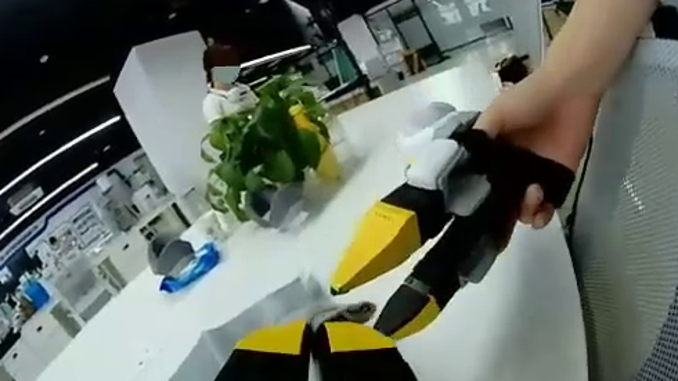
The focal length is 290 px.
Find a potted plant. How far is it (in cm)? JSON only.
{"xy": [260, 150], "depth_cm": 64.4}
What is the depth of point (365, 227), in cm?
12.1
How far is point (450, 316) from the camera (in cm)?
23.2
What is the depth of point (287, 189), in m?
0.59
